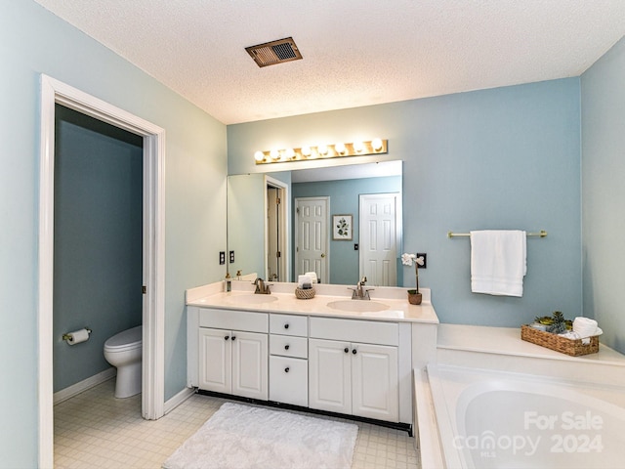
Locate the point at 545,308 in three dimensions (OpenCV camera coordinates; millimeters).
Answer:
(1684, 533, 2203)

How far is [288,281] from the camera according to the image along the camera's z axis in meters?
2.79

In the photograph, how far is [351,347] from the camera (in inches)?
80.0

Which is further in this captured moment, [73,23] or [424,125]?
[424,125]

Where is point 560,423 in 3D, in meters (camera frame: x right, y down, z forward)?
(1.27, 0.97, 1.56)

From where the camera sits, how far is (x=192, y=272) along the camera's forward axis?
251cm

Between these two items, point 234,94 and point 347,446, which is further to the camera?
point 234,94

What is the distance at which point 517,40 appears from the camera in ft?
5.71

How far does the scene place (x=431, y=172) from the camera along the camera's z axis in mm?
2436

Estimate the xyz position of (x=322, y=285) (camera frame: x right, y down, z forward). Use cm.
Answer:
(9, 45, 265)

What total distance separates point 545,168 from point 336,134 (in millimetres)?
1597

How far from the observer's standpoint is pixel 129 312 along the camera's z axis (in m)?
3.15

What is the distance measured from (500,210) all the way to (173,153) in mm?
2503

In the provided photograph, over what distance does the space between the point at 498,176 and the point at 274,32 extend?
1.84 m

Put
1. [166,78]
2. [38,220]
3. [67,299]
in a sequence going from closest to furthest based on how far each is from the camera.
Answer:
[38,220] < [166,78] < [67,299]

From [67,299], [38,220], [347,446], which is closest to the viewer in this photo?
[38,220]

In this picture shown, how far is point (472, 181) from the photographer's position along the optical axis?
7.70 ft

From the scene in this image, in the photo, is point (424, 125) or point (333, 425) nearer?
point (333, 425)

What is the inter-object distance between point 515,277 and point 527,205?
0.54 m

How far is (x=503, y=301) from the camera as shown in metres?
2.29

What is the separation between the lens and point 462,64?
1982 millimetres

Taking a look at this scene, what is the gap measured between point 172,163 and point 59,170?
1.08 meters

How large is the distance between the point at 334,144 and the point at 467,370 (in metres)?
1.96
